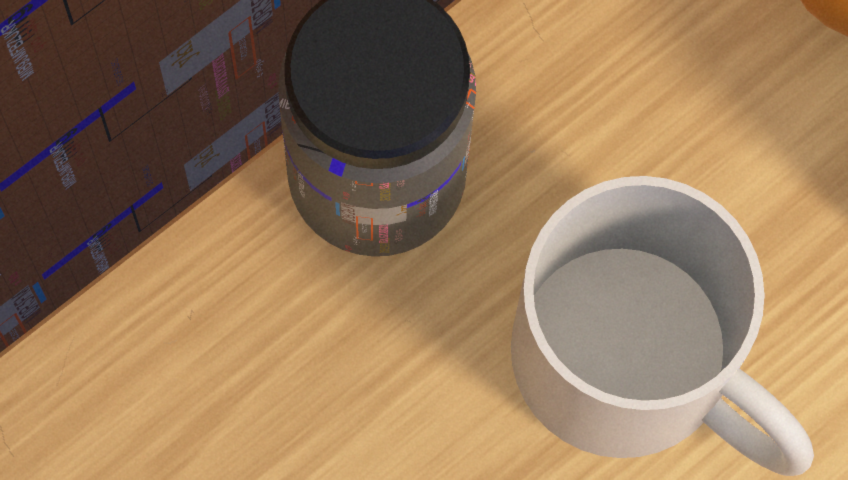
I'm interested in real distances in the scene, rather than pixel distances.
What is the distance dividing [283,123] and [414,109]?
0.160 ft

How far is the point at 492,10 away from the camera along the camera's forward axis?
95.3 cm

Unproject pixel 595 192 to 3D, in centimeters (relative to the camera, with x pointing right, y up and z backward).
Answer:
(5.4, 1.5, -85.0)

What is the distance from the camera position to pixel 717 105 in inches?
37.23

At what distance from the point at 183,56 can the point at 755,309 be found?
54.7 centimetres

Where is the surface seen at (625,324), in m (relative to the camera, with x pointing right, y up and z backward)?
(0.069, -0.029, -0.921)

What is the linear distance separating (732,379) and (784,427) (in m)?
0.022

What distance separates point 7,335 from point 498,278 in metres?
0.640

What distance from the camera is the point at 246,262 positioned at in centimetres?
92.8

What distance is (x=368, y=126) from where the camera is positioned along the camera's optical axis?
81.9 centimetres

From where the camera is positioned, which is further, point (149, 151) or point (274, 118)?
point (274, 118)

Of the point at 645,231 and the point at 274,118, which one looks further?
the point at 274,118

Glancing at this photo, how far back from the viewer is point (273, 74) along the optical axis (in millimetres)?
1457

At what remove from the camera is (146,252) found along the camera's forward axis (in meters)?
0.928

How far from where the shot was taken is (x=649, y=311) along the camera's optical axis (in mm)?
922

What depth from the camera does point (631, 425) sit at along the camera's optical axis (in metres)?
0.857
